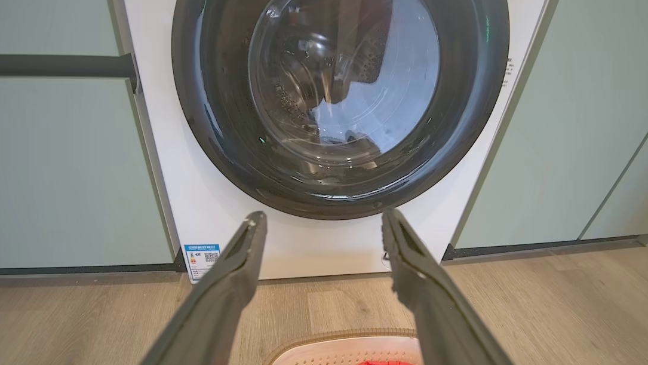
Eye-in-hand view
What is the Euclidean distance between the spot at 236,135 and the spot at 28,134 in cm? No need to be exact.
Close to 31 centimetres.
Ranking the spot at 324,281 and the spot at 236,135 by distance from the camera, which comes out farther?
Probably the spot at 324,281.
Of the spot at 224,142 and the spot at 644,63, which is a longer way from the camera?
the spot at 644,63
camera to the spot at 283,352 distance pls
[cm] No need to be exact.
Estimated at 42 centimetres.
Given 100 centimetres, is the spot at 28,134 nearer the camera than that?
Yes
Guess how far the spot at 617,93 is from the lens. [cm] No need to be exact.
Around 57 centimetres.
